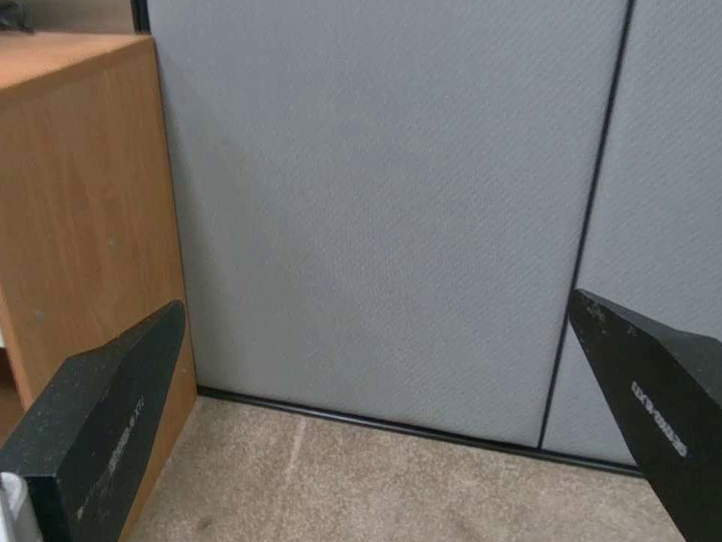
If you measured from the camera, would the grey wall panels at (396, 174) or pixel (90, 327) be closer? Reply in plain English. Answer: Depth-wise, of the grey wall panels at (396, 174) and pixel (90, 327), the nearer is pixel (90, 327).
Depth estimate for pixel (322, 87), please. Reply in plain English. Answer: Measured from the camera, pixel (322, 87) is 59.2 cm away.
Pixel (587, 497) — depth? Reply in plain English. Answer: Along the camera's viewing axis, pixel (587, 497) is 67.6 cm out.
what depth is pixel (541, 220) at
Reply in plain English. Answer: Along the camera's viewing axis, pixel (541, 220) is 60.7 cm out.
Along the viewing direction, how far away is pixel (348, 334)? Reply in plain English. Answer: Pixel (348, 334) sits 70.7 cm from the camera.
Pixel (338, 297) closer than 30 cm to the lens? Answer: No.
